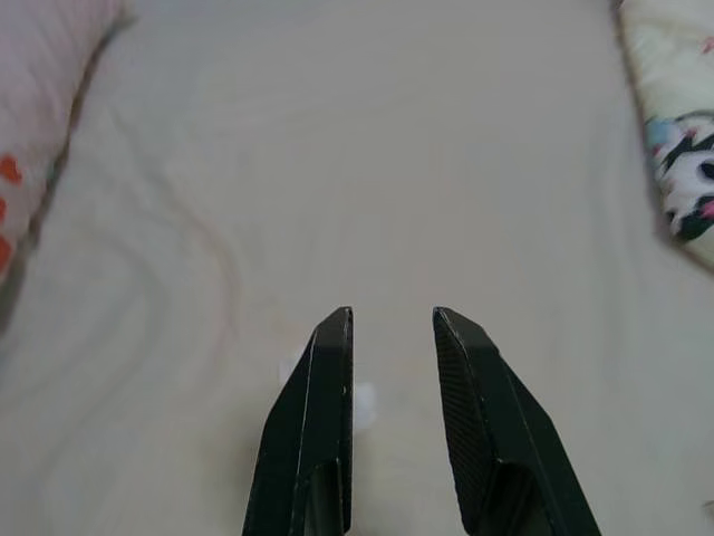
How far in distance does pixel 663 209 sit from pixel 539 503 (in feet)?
1.577

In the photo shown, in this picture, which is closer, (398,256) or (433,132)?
(398,256)

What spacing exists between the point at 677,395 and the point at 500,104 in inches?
14.47

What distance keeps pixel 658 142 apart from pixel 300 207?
0.381 meters

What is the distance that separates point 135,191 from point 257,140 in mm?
136

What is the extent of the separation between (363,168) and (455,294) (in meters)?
0.173

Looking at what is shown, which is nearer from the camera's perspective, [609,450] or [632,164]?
[609,450]

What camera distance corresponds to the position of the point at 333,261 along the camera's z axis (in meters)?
0.410

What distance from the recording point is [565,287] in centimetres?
39.9

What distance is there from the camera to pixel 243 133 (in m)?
0.504

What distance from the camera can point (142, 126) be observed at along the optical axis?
50.1 cm

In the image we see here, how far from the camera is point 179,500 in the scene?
30.0 centimetres

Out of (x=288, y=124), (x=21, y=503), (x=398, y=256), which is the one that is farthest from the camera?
(x=288, y=124)

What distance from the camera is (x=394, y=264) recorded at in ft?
1.348

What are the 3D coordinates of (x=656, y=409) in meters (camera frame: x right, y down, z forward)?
(0.223, 0.108, 0.337)

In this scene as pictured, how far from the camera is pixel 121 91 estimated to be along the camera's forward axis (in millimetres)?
534

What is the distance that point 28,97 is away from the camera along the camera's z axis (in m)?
0.419

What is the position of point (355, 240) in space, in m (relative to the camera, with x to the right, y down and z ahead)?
(-0.002, -0.021, 0.425)

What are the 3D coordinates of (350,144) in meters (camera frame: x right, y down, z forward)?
(-0.007, -0.131, 0.502)

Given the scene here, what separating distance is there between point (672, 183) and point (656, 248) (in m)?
0.067

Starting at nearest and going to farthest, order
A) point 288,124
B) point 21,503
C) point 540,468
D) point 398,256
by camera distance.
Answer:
point 540,468, point 21,503, point 398,256, point 288,124

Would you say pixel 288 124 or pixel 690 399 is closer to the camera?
pixel 690 399

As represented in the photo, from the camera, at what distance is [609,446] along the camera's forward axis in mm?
322
